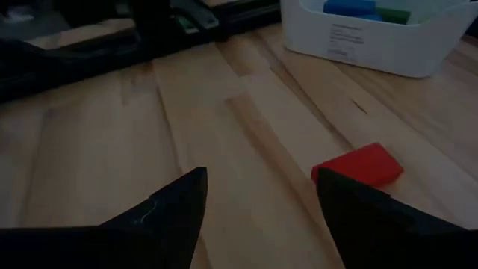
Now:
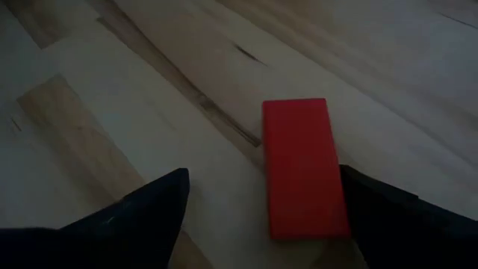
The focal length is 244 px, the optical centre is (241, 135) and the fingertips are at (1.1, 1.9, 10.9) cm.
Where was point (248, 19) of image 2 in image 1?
[362, 87]
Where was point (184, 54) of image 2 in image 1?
[320, 98]
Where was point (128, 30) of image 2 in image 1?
[287, 78]
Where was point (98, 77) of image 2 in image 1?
[268, 99]
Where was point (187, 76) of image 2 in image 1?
[320, 110]
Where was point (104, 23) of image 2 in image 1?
[274, 71]
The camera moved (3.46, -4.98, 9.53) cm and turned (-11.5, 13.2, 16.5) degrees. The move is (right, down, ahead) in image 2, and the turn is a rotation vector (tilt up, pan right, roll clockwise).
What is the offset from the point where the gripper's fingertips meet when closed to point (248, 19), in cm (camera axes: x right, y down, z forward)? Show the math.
Match in image 1: (362, 87)
Lens distortion: small
Without the rotation = (362, 87) rotated by (11.5, -13.2, -16.5) degrees = (280, 14)
Disparity in x = 280 - 248 = 32 px
Pixels from centre = 280 - 241 = 39 px
Depth = (focal length × move right - pixels from centre × move ahead) / disparity = (244 × 3.46 - 39 × 9.53) / 32 = (844.24 - 371.67) / 32 = 472.57 / 32 = 14.8 cm
Right of the camera = (x - centre x) × depth / focal length = (248 - 241) × 14.8 / 244 = 0.4 cm
Down from the camera = (y - centre y) × depth / focal length = (19 - 135) × 14.8 / 244 = -7.0 cm
From the fingertips = (right, down, depth) - fingertips = (0.4, -7.0, 14.8) - (1.1, 1.9, 10.9) = (-0.7, -8.9, 3.9) cm
If I closed now, would that point be between the fingertips? no
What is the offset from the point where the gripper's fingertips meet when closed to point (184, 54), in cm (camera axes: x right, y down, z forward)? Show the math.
Match in image 1: (320, 98)
Lens distortion: small
Without the rotation = (320, 98) rotated by (11.5, -13.2, -16.5) degrees = (244, 35)
Disparity in x = 244 - 184 = 60 px
Pixels from centre = 244 - 241 = 3 px
Depth = (focal length × move right - pixels from centre × move ahead) / disparity = (244 × 3.46 - 3 × 9.53) / 60 = (844.24 - 28.59) / 60 = 815.65 / 60 = 13.6 cm
Right of the camera = (x - centre x) × depth / focal length = (184 - 241) × 13.6 / 244 = -3.2 cm
Down from the camera = (y - centre y) × depth / focal length = (54 - 135) × 13.6 / 244 = -4.5 cm
From the fingertips = (right, down, depth) - fingertips = (-3.2, -4.5, 13.6) - (1.1, 1.9, 10.9) = (-4.3, -6.4, 2.7) cm
If I closed now, would that point be between the fingertips? no
